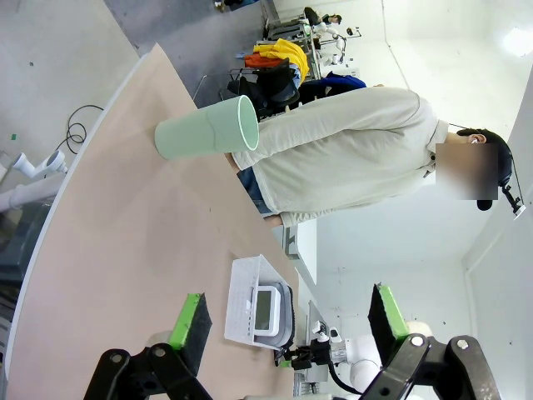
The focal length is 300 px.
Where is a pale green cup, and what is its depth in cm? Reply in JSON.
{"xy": [225, 127], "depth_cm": 42.3}
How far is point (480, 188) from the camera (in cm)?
73.8
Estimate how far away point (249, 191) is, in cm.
98.0
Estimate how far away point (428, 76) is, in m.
3.829
